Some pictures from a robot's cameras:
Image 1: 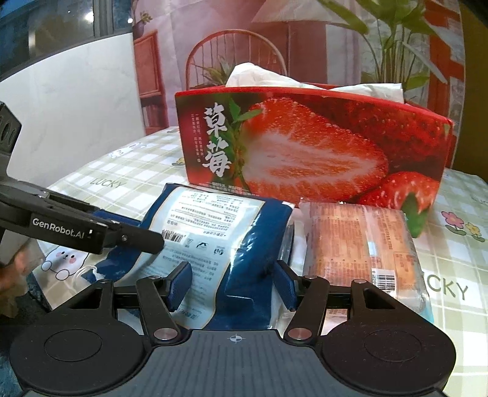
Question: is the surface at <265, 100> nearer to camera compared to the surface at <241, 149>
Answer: yes

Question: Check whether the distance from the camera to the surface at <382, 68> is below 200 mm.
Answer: no

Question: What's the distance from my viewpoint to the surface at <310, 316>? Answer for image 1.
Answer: That's 64 mm.

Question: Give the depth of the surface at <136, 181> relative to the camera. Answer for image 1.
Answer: It's about 358 mm away.

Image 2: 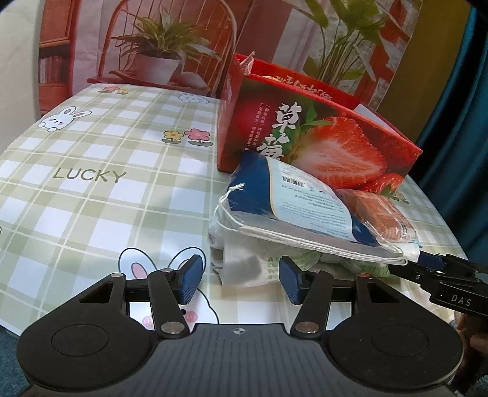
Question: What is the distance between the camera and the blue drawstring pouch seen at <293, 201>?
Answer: 203 mm from the camera.

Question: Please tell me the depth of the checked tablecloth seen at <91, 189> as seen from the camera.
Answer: It's roughly 213 mm from the lens.

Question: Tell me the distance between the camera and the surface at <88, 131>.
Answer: About 285 mm.

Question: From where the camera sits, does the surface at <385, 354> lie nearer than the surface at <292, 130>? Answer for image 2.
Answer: yes

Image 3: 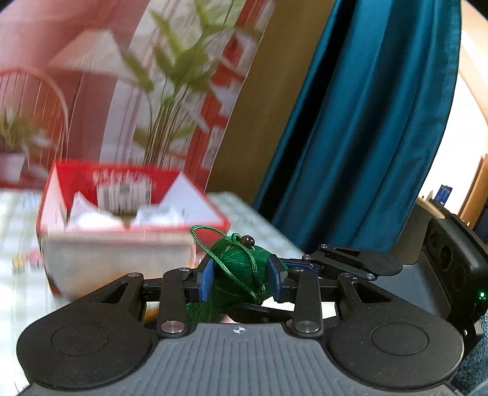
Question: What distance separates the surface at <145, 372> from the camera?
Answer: The camera is 40 mm from the surface at <145, 372>.

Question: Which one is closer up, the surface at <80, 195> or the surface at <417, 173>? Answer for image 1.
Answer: That would be the surface at <417, 173>.

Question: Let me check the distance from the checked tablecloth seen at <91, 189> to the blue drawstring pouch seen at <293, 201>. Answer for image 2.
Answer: Around 213 mm, point to point.

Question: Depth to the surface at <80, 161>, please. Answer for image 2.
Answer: That's 236 mm.

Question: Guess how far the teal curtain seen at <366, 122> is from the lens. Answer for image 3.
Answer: I'd say 537 mm.

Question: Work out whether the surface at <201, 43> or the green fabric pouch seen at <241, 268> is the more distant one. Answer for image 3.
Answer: The surface at <201, 43>, I'd say.

